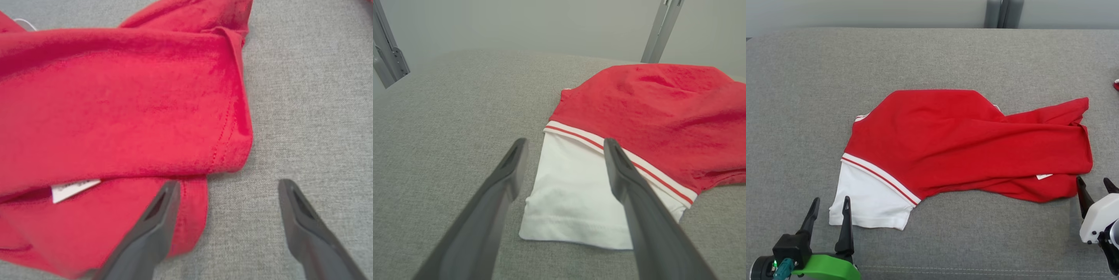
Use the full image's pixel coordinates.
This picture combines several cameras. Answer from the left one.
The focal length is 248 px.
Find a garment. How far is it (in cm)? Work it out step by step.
Location: (75, 112)
Opposite edges: (76, 28), (76, 278)
Apparent span = 278 - 28 = 250 px
Real span ≈ 13.1 cm
Depth = focal length × real span / apparent span = 248 × 13.1 / 250 = 13.0 cm
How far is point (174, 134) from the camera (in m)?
0.130
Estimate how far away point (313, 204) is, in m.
0.133
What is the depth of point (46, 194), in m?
0.126
